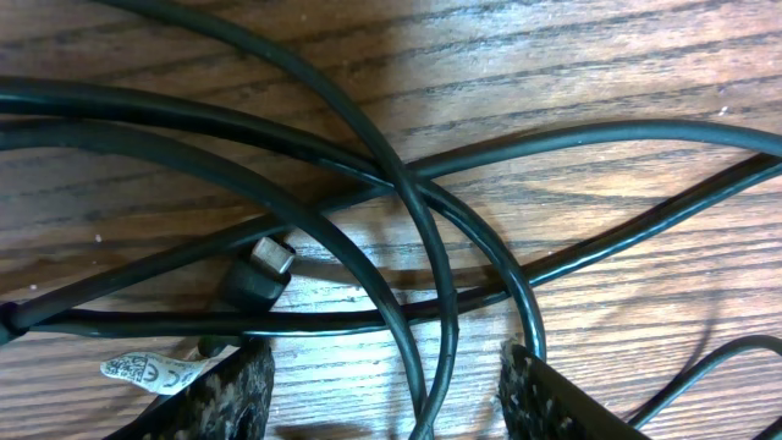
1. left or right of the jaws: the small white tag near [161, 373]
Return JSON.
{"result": "left"}
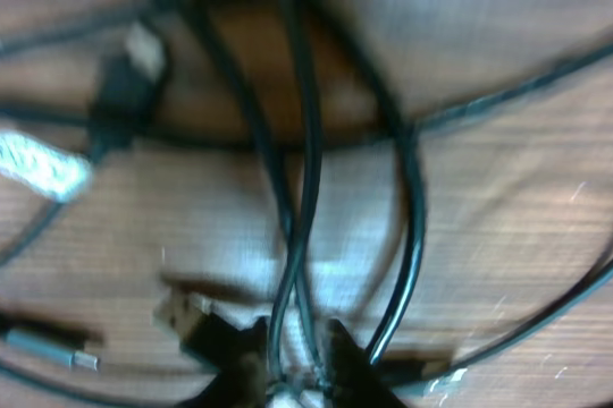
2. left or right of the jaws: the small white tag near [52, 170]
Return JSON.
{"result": "left"}
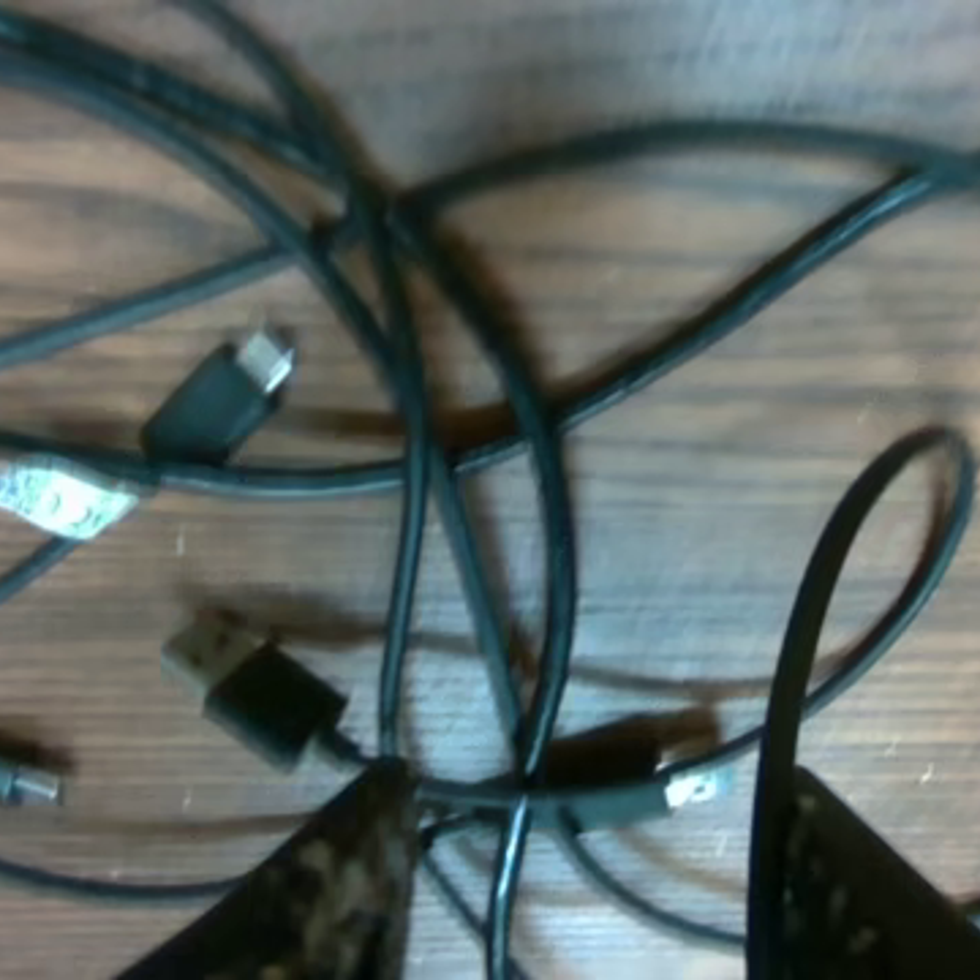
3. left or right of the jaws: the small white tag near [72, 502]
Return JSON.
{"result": "left"}
